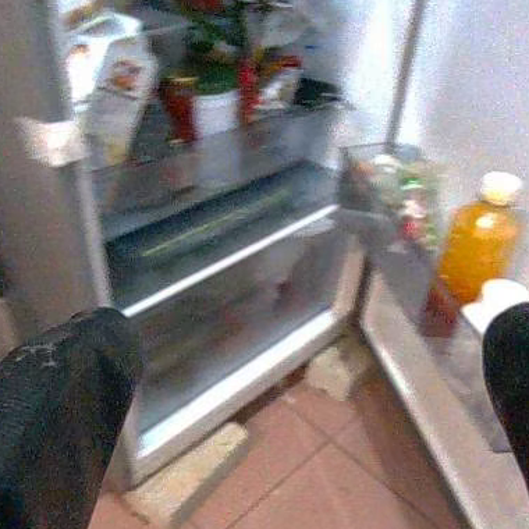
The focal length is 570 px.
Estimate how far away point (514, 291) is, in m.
0.55
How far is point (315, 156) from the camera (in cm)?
97.7
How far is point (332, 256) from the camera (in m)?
0.97
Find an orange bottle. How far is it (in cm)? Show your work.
Position in the image: (485, 229)
Edge pixels: (460, 301), (505, 173)
Span in pixels = √((505 − 460)² + (301 − 173)²) = 136 px
Real span ≈ 13.2 cm
Depth = focal length × real span / span in pixels = 570 × 13.2 / 136 = 55.3 cm
